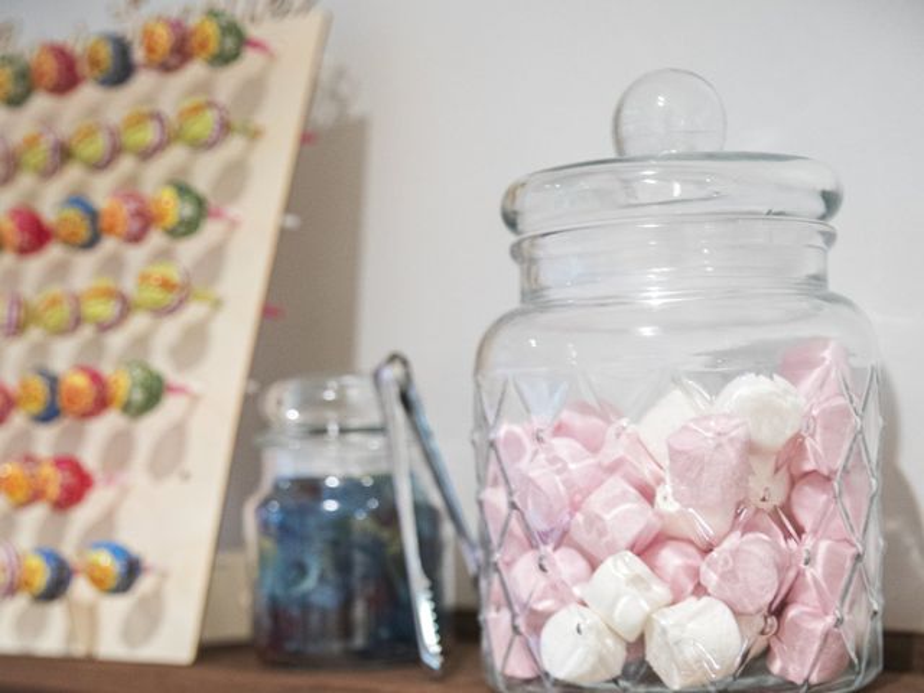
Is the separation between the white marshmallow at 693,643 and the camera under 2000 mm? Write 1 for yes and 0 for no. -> 1
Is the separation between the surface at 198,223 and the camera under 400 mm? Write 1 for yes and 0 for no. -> 0
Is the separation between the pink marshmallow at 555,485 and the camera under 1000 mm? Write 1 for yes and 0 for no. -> 1
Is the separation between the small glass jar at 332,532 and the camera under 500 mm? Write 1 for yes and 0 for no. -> 0
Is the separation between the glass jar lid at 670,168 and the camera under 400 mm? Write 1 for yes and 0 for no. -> 0
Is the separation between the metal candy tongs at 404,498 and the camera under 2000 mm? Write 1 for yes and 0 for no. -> 1
